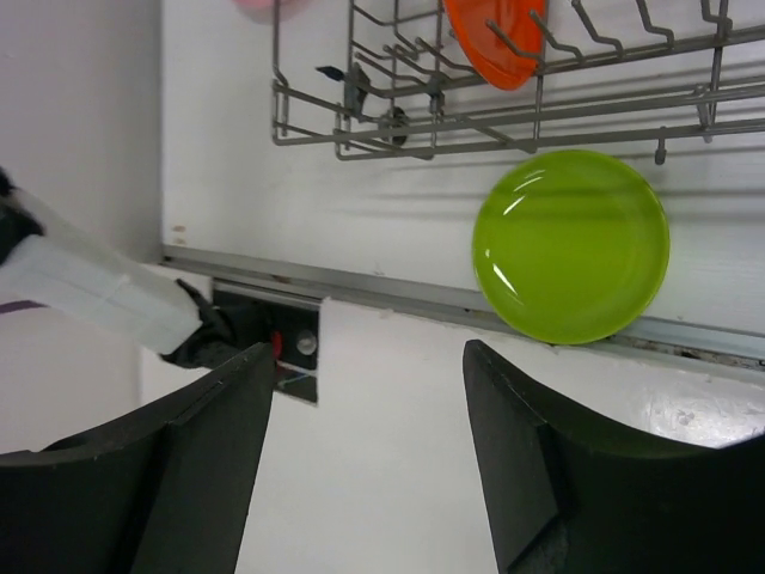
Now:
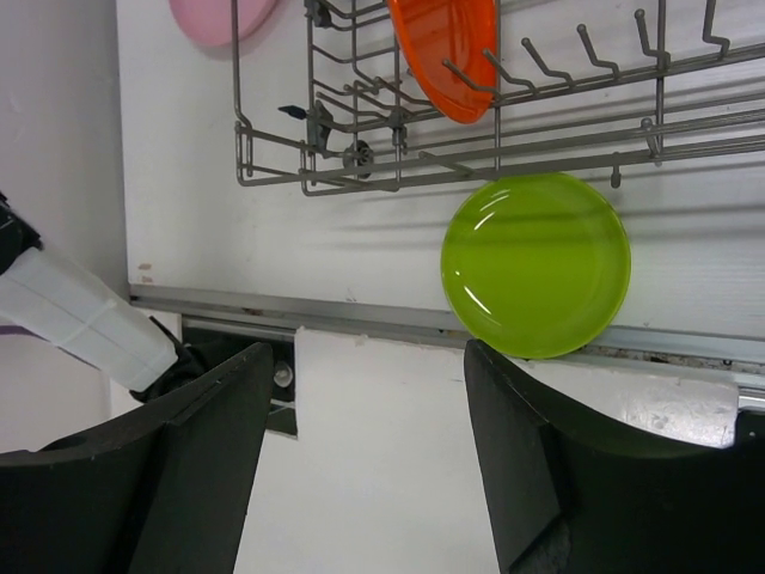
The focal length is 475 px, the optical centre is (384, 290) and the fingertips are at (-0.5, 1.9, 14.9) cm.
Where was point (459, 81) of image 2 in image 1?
[503, 46]
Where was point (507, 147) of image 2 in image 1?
[548, 117]
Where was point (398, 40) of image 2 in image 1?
[442, 2]
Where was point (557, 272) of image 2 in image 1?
[591, 254]
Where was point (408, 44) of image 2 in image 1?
[452, 6]
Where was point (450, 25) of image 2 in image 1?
out of view
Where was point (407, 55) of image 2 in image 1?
[449, 17]
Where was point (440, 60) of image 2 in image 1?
[484, 21]
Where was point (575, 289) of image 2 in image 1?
[608, 274]
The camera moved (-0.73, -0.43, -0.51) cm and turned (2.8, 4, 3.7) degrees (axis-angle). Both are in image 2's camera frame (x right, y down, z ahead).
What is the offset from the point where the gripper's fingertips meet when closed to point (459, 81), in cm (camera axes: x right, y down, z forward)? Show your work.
Match in image 1: (503, 46)
Lens distortion: small
Corrected for the turn = (503, 46) rotated by (-2.8, -4, -3.7) degrees = (451, 72)
Parallax in y = 72 − 81 = -9 px, too small to triangulate
Depth ≈ 31.7 cm
Right of the camera = (x − centre x) × depth / focal length = (459 − 384) × 31.7 / 475 = 5.0 cm
Down from the camera = (y − centre y) × depth / focal length = (81 − 290) × 31.7 / 475 = -13.9 cm
From the fingertips = (right, down, depth) − fingertips = (5.0, -13.9, 31.7) − (-0.5, 1.9, 14.9) = (5.5, -15.8, 16.8) cm
Between the fingers? no
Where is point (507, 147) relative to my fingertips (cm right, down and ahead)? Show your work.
Match in image 1: (548, 117)
Lens distortion: small, but the shift is too small to rely on once the turn is undone
Depth ≈ 29.0 cm
Right of the camera = (x − centre x) × depth / focal length = (507 − 384) × 29.0 / 475 = 7.5 cm
Down from the camera = (y − centre y) × depth / focal length = (147 − 290) × 29.0 / 475 = -8.7 cm
From the fingertips = (right, down, depth) − fingertips = (7.5, -8.7, 29.0) − (-0.5, 1.9, 14.9) = (8.0, -10.6, 14.1) cm
Between the fingers? no
